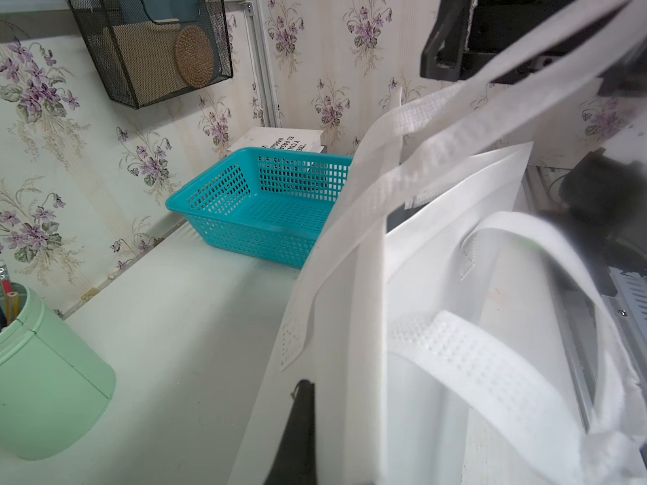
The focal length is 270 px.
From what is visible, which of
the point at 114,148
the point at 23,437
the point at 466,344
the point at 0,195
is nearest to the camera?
the point at 466,344

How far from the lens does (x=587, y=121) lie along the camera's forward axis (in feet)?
2.082

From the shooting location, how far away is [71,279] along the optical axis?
18.69 inches

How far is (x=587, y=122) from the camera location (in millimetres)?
636

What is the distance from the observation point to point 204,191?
21.78 inches

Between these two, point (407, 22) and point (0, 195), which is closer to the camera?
point (0, 195)

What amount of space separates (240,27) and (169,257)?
618mm

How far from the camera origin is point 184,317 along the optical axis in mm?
425

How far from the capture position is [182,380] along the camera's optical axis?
0.353 m

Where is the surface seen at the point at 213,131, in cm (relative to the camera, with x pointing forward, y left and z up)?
(72.2, 29.5, 27.7)

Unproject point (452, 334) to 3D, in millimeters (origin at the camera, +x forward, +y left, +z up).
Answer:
(89, -42, -28)

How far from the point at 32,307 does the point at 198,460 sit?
0.712 feet

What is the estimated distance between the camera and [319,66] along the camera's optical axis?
0.776m

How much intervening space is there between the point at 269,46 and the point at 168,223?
563 mm

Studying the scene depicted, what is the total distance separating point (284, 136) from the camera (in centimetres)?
74.8

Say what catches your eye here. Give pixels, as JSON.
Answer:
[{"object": "white fabric", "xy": [358, 335]}]

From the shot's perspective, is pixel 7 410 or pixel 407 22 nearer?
pixel 7 410

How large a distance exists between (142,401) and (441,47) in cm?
45.8
